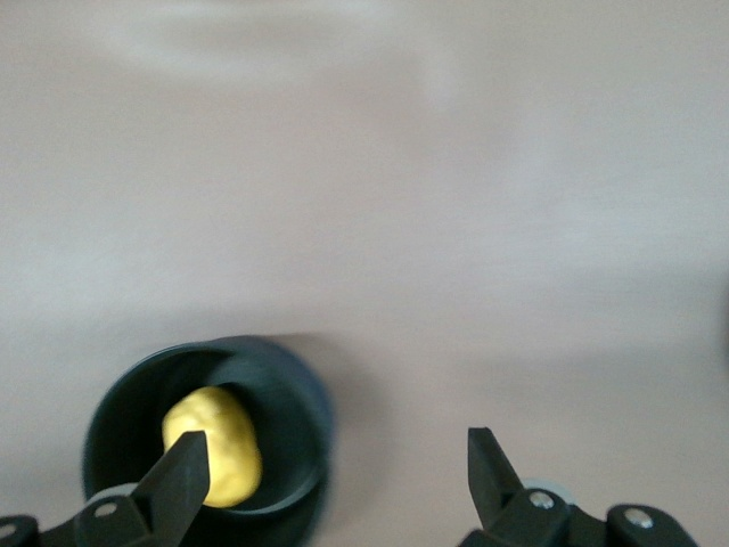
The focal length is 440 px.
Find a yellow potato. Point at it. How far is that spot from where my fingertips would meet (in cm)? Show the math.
Where the fingertips would meet: pixel (338, 435), depth: about 16.4 cm
Yellow potato: pixel (211, 410), depth: about 32.8 cm
Ahead = object depth - fingertip depth = 32.8 - 16.4 = 16.4 cm
Right of the fingertips: about -10.6 cm
Down from the fingertips: about 4.2 cm
Straight-line distance = sqrt(ahead^2 + right^2 + down^2) = sqrt(16.4^2 + (-10.6)^2 + 4.2^2) = 20.0 cm
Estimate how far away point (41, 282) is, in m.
0.387
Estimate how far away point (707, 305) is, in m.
0.362
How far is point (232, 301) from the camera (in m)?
0.378
